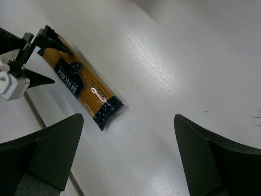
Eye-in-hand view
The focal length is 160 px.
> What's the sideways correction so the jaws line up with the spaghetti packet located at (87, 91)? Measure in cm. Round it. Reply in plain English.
The side offset from the fingertips to the spaghetti packet located at (87, 91) works out to 10 cm left.
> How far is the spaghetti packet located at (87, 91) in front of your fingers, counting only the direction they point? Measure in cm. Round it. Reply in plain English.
Looking down the gripper's axis, the fingertips are behind the spaghetti packet located at (87, 91) by 16 cm.
